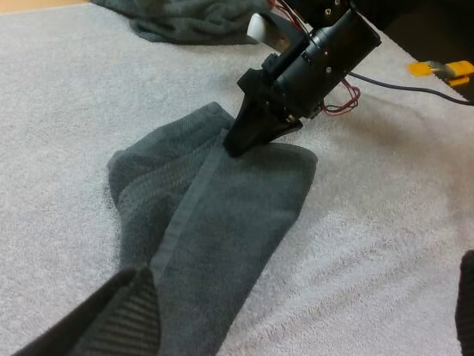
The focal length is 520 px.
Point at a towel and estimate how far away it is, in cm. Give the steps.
Position in the image: (207, 215)
Edge pixels: (109, 180), (260, 270)
Apparent size = √((260 − 109)² + (270 − 180)²) = 176 px
True size ≈ 16.7 cm
Depth = focal length × true size ÷ apparent size = 520 × 16.7 ÷ 176 = 49.3 cm
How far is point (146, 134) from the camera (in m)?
0.561
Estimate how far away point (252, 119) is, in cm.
50.1
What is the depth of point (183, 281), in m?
0.441
